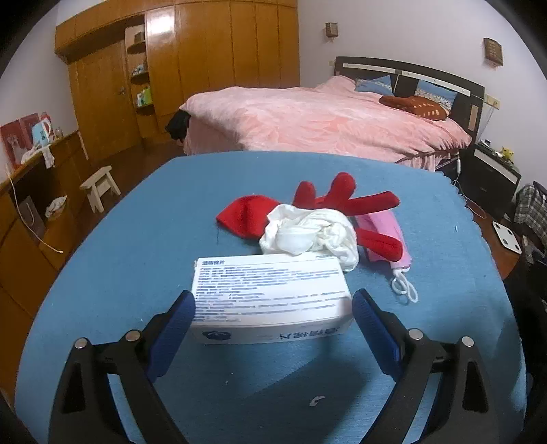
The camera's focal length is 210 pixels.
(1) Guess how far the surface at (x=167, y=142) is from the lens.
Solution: 238.8 centimetres.
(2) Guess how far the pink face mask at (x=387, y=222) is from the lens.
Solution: 18.4 centimetres.
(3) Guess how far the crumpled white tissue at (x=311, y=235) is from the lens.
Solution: 14.3 centimetres.
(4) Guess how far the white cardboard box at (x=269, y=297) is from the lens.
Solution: 12.3 centimetres.
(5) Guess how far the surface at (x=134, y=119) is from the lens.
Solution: 226.2 centimetres.
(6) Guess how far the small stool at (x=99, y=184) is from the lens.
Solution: 117.9 centimetres.
